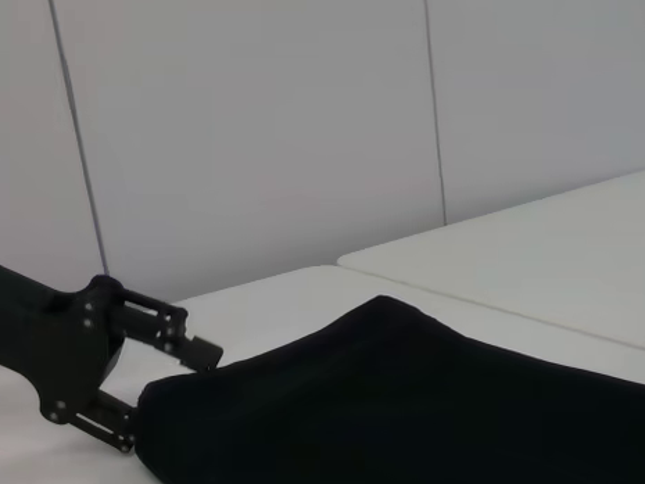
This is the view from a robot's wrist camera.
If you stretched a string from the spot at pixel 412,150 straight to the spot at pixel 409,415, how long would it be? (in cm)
I get 53.3 centimetres.

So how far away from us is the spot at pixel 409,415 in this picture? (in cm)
Maybe 47.3 centimetres.

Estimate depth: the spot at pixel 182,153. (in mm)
832 millimetres or so.

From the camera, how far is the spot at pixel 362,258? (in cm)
Looks like 85.8 centimetres.

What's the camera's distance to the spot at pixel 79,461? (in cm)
Depth: 48.0 centimetres.

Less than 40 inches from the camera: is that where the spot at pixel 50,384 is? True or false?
true

